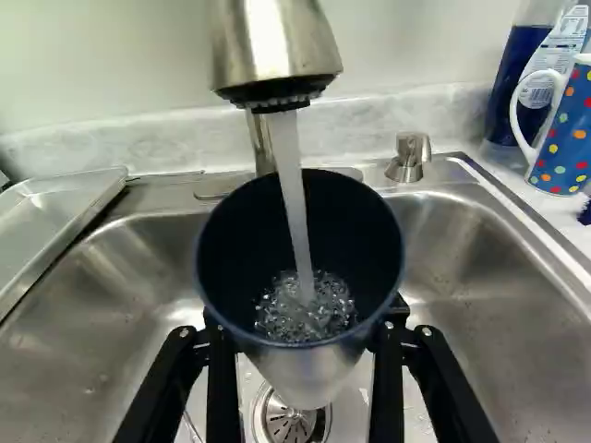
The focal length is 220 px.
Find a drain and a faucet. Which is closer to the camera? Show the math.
Drain: pixel (278, 424), depth ≈ 29.5 cm
Faucet: pixel (275, 59), depth ≈ 6.7 cm
Compare the depths: 6.7 < 29.5
Answer: faucet
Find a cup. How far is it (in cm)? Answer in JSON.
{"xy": [548, 177], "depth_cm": 25.1}
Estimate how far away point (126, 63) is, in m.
0.31
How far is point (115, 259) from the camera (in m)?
0.30
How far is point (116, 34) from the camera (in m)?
0.29
